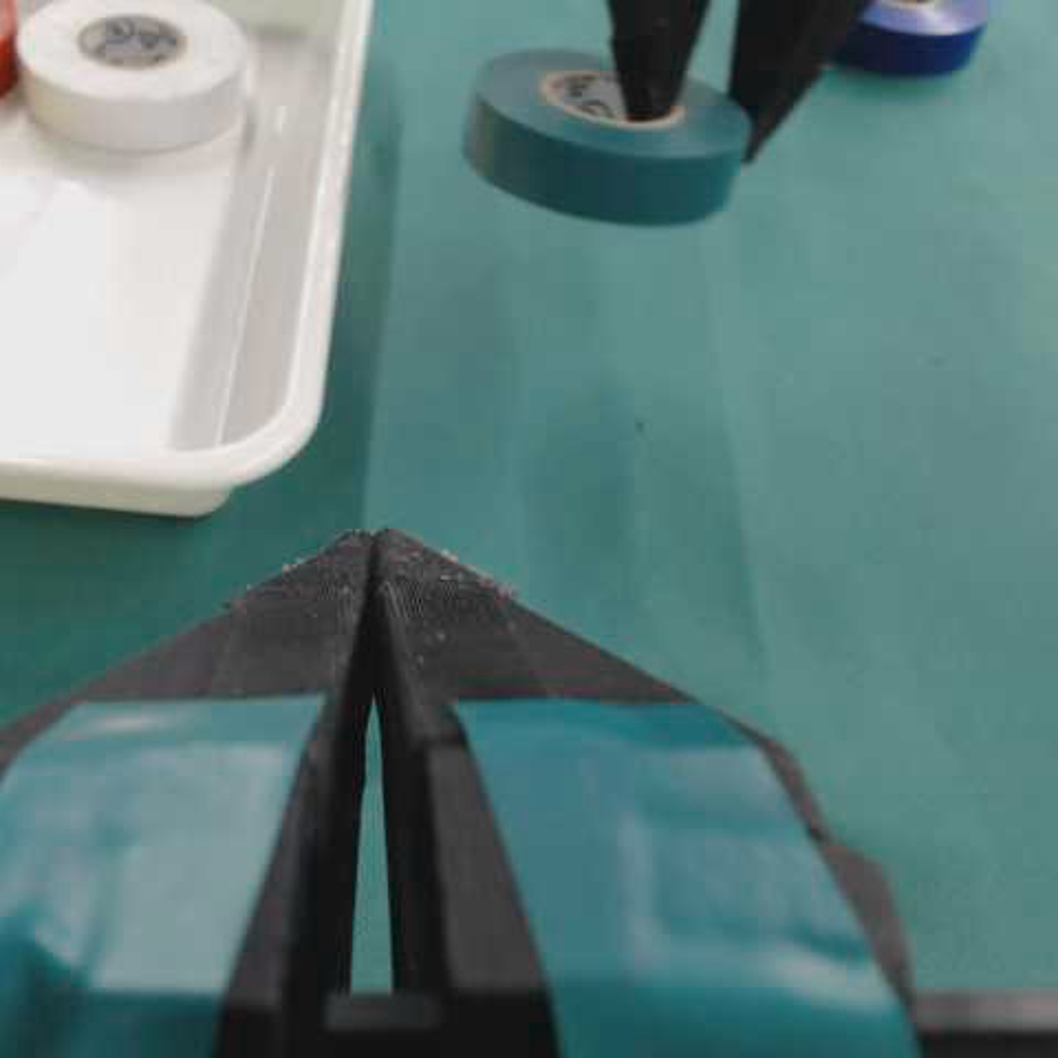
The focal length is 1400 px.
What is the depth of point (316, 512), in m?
0.362
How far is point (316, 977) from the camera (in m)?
0.073
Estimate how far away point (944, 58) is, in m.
0.542
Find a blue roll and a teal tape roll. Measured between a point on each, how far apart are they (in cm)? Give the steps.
Blue roll: at (913, 38), depth: about 53.1 cm
Teal tape roll: at (552, 137), depth: about 30.9 cm
Offset across the image: about 20.0 cm
Depth offset = 53.1 - 30.9 = 22.2 cm
Straight-line distance = sqrt(offset across the image^2 + depth offset^2) = sqrt(20.0^2 + 22.2^2) = 29.9 cm
